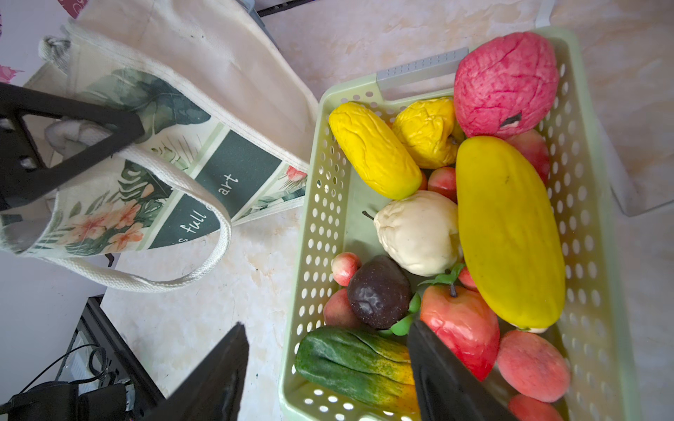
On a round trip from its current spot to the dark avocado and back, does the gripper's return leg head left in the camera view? yes
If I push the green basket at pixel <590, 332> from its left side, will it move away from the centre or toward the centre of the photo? away from the centre
